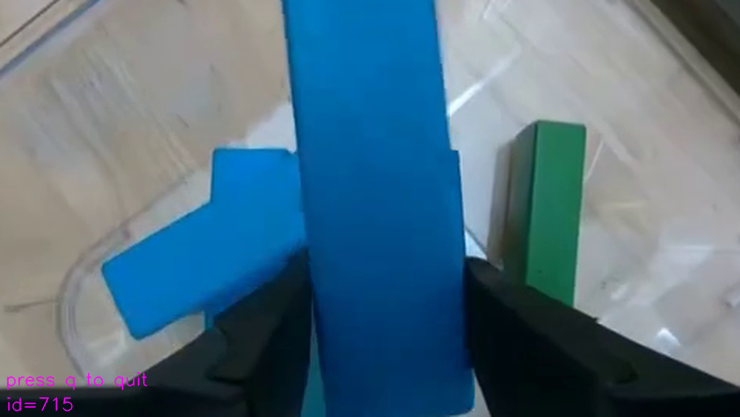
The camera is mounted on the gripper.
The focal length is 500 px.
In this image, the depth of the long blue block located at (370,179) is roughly 9.5 cm.
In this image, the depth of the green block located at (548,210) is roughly 14.7 cm.
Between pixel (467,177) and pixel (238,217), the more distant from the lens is pixel (467,177).
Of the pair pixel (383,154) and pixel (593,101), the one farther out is pixel (593,101).
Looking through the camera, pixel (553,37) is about 17.9 cm away.
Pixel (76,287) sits 17.3 cm from the camera.
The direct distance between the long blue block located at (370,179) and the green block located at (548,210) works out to 7.3 cm.
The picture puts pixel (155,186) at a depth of 17.6 cm.
